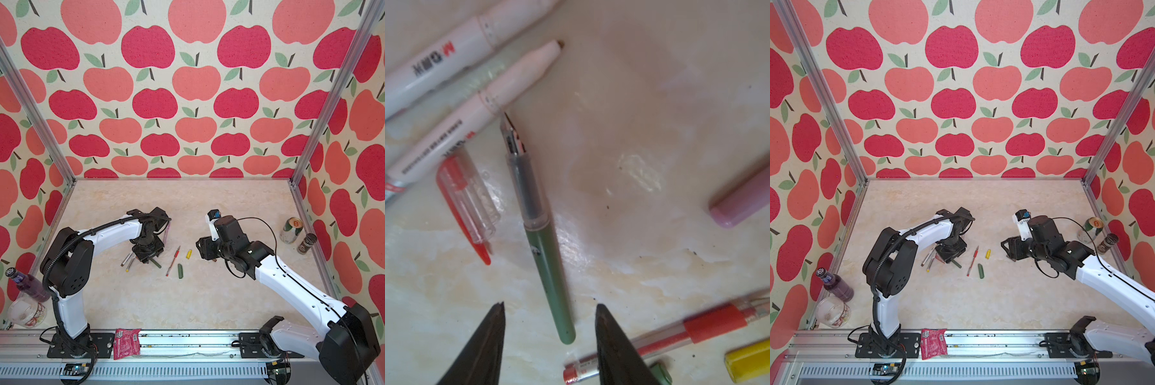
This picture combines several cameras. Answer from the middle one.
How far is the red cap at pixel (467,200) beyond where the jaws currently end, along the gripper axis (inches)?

Still 0.8 in.

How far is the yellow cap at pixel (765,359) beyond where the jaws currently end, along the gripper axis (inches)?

Still 0.5 in.

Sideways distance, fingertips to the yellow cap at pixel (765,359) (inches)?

5.3 in right, more or less.

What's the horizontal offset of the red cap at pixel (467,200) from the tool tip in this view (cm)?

Something like 3.4 cm left.

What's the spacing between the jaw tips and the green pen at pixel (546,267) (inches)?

My estimate: 0.7 in.

